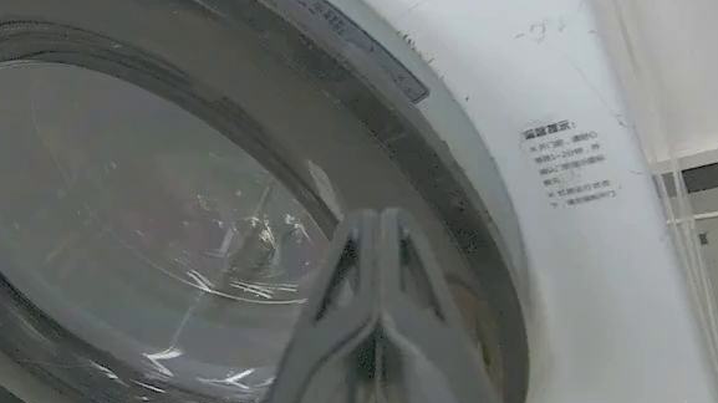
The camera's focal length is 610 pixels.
point <359, 143> depth (inches)	9.1
point <629, 299> depth from viewpoint (inches)	11.9
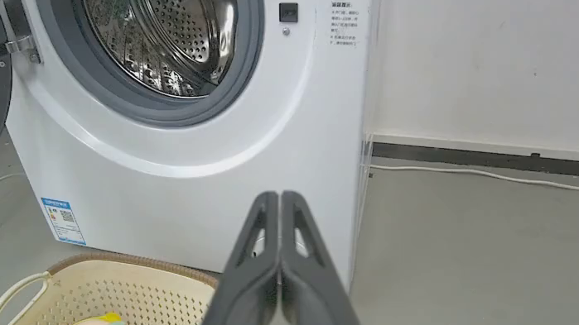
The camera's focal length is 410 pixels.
point <432, 50> depth (inches)	38.8
point <388, 102> depth from viewpoint (inches)	42.4
